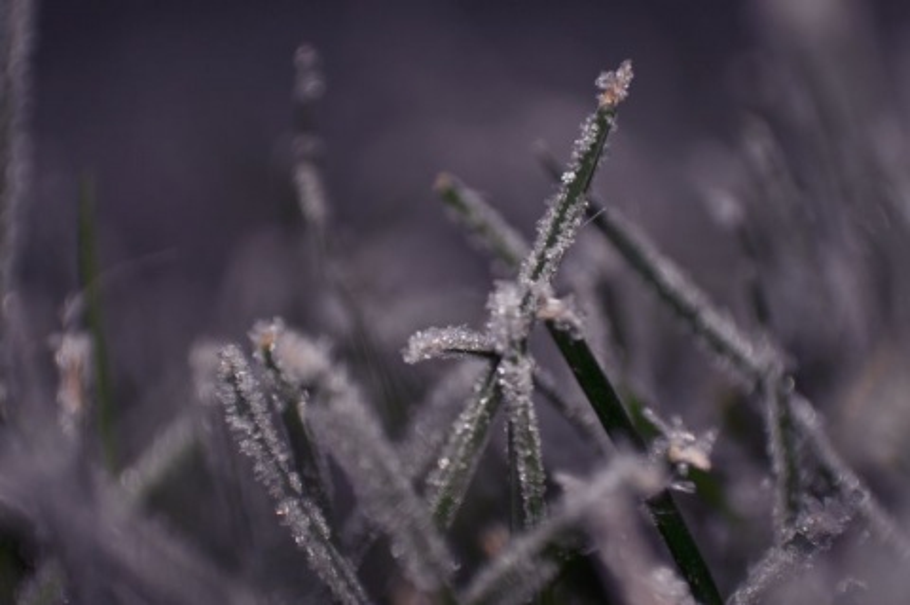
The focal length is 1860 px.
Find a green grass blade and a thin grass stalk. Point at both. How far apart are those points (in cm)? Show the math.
Green grass blade: at (289, 412), depth ~ 17.1 cm
Thin grass stalk: at (97, 323), depth ~ 19.7 cm
Difference in the image plane ~ 2.4 cm
Depth difference = 19.7 - 17.1 = 2.6 cm
Total distance = sqrt(difference in the image plane**2 + depth difference**2) = sqrt(2.4**2 + 2.6**2) = 3.5 cm
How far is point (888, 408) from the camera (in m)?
0.209
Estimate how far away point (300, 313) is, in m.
0.258
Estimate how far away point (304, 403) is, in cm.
17.2
